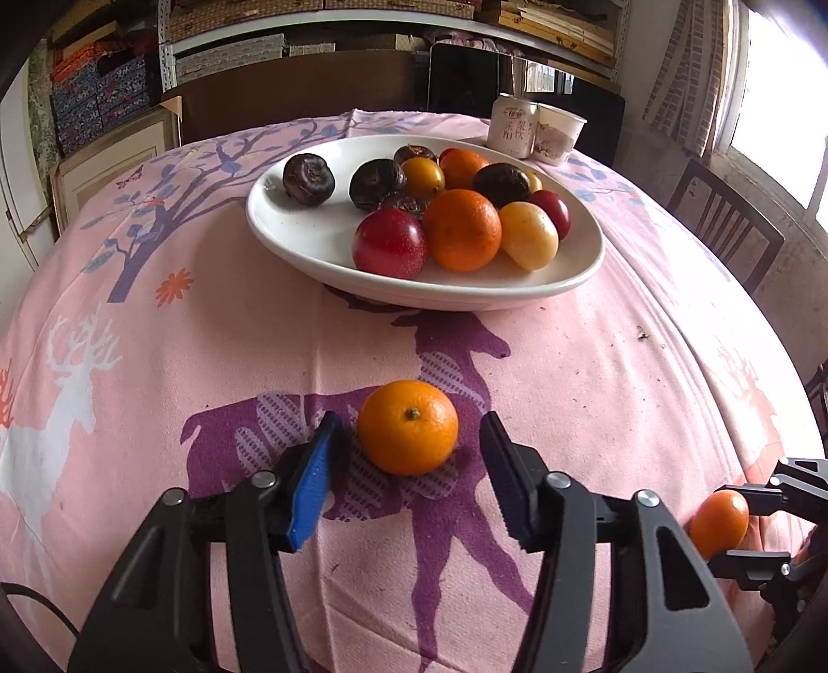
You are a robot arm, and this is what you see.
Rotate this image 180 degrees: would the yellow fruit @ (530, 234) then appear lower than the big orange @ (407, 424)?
Yes
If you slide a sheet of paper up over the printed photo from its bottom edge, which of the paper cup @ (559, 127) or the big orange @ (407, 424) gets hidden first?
The big orange
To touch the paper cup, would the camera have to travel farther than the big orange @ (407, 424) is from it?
Yes
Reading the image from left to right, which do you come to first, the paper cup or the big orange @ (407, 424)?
The big orange
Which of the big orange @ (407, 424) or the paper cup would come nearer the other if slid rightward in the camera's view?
The big orange
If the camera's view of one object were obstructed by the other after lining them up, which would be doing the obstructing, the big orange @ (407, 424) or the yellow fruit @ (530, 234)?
The big orange
